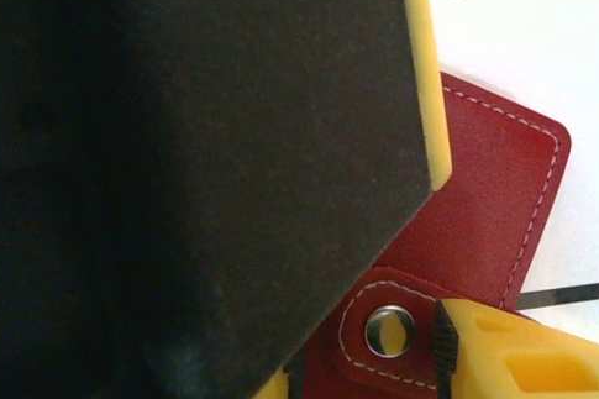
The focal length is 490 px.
Operator: how far do I still have to push forward to be even with the red card holder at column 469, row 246
I need it in millimeters. No need to be exact.
Robot: 15 millimeters
Operator: Is the gripper more to the left than the red card holder is? True or false?
Robot: true
Operator: How big a vertical shift, in the tool frame, aims the gripper at the red card holder? I need it in millimeters. No need to be exact.
Robot: up 7 millimeters
